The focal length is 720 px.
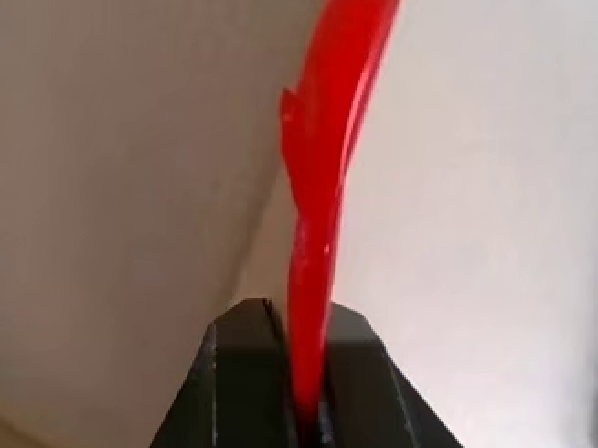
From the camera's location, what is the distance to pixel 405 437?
2.56 inches

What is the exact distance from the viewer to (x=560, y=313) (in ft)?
0.65

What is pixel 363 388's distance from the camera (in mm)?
69

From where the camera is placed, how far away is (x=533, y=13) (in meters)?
0.19

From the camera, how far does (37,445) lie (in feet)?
0.54

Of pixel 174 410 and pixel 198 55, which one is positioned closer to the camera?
pixel 174 410

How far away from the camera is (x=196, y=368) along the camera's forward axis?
0.07 metres

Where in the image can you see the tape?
(335, 112)

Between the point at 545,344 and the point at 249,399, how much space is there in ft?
0.49

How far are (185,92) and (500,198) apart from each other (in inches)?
3.54

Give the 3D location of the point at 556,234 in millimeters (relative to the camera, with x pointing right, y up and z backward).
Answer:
(68, -3, -196)

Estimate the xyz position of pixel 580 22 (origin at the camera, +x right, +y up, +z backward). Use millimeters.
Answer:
(72, 52, -192)

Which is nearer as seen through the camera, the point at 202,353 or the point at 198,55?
the point at 202,353

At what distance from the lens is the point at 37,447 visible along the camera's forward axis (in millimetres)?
163

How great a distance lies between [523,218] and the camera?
0.20 metres

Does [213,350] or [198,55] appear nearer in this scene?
[213,350]
